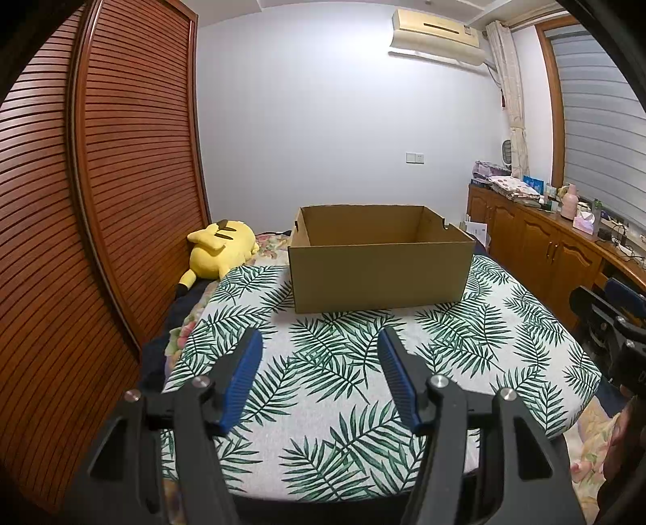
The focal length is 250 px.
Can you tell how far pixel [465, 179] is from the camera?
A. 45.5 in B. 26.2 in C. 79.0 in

C. 79.0 in

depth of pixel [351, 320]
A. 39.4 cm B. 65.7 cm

A. 39.4 cm

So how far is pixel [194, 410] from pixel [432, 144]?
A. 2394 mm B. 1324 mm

A. 2394 mm

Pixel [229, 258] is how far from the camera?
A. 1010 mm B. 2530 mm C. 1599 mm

A. 1010 mm

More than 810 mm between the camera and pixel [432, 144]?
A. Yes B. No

A. Yes

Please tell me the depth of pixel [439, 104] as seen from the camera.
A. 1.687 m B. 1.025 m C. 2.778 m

A. 1.687 m

